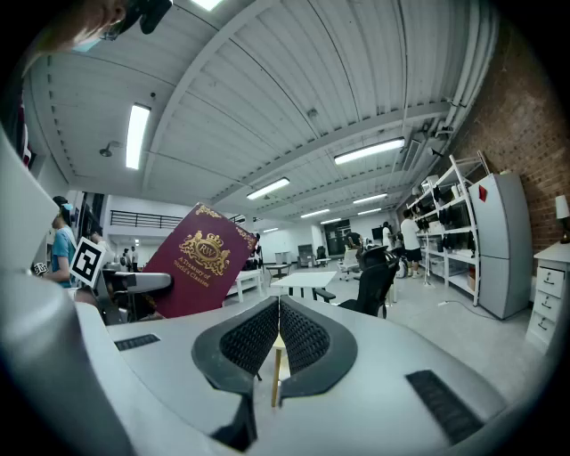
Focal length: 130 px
Question: As seen in the photo, which lies farther from the camera: point (232, 180) or point (205, 234)?
Answer: point (232, 180)

Question: As seen in the photo, which lies farther from the camera: point (274, 191) or point (240, 151)?
Answer: point (274, 191)

Question: As seen in the photo, which lies farther from the camera: point (265, 248) or point (164, 181)?
Answer: point (265, 248)

Question: what is distance of point (306, 183) to the camera
Report lengths in feet.
Answer: 12.4 feet

